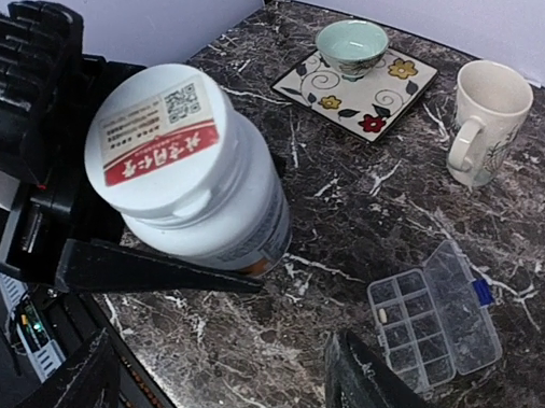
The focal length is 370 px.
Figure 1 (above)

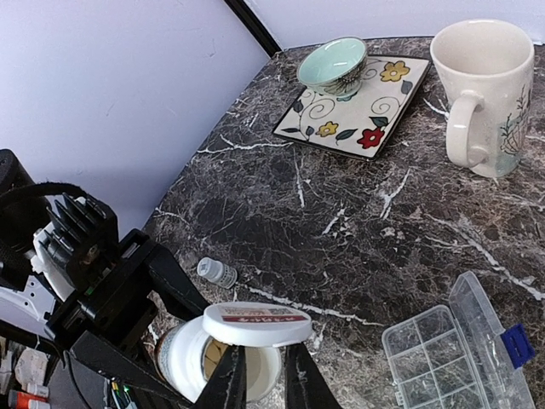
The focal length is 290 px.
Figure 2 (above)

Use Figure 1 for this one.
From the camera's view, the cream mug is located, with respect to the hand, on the right.
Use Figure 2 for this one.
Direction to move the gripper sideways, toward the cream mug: right.
